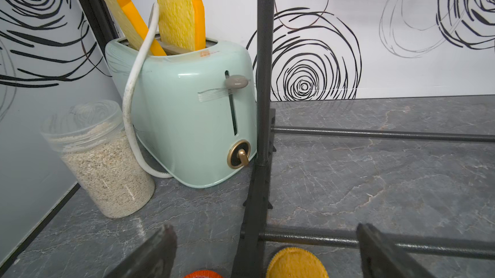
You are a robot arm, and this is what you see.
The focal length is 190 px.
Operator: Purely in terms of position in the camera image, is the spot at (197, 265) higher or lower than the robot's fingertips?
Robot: lower
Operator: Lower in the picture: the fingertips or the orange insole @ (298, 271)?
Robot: the orange insole @ (298, 271)
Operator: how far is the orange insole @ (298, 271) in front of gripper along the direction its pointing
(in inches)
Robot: 1.7 in
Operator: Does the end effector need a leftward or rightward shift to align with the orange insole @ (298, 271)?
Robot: right
